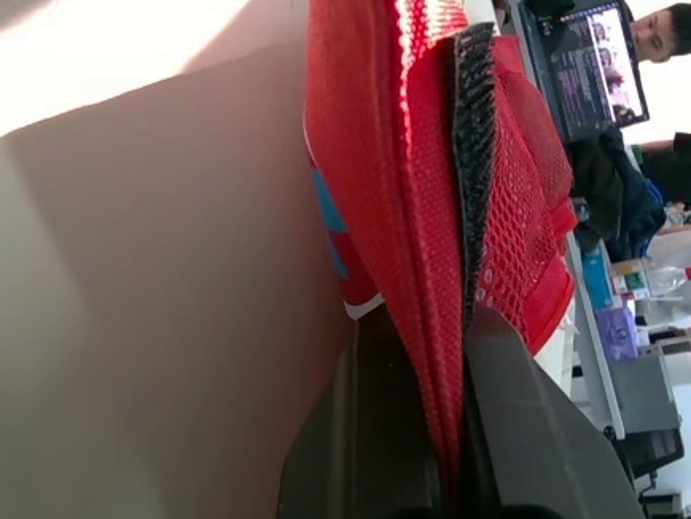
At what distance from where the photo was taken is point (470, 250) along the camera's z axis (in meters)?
0.067

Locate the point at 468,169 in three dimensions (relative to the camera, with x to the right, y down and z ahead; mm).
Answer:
(13, -10, 66)

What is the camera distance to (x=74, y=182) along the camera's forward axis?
8.1cm

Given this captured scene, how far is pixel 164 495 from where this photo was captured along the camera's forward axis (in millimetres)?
76

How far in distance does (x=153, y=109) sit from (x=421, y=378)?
60 mm

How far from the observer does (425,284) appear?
0.204 feet

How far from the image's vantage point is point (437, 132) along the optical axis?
6.4 centimetres

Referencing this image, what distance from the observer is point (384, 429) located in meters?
0.060

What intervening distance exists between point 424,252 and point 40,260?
0.046m

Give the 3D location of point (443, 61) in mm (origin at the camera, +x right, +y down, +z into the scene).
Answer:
(10, -21, 66)

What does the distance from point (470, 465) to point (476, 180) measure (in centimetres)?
2.9

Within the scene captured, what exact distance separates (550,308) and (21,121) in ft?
0.359

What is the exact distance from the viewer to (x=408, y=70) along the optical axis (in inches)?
2.44

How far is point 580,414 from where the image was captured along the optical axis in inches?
2.54

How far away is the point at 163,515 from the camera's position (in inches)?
2.96

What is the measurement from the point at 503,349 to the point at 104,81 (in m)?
0.066

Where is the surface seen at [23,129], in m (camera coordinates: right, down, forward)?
(-0.040, -0.016, 0.077)
